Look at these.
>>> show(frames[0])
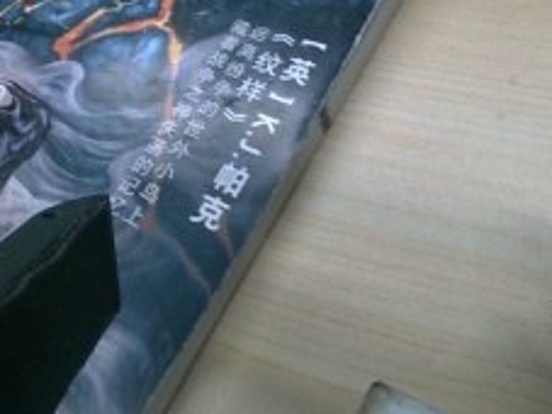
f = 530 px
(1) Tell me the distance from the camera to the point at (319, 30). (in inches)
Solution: 5.9 inches.
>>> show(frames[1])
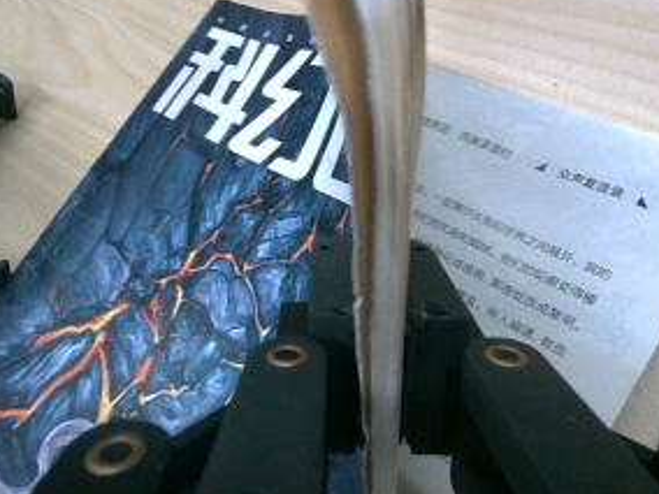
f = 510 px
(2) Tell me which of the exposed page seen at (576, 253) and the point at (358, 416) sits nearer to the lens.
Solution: The point at (358, 416).
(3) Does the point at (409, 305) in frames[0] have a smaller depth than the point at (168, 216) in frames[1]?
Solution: Yep.
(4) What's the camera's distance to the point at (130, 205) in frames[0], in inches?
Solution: 5.5 inches.
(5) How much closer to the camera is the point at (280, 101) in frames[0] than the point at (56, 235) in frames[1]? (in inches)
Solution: 1.6 inches.
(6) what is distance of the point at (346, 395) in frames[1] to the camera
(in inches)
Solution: 3.2 inches.
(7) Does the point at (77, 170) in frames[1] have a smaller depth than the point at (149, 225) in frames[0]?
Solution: Nope.
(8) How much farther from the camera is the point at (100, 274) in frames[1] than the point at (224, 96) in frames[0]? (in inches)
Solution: 0.9 inches.
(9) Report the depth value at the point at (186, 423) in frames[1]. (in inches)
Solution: 5.5 inches.
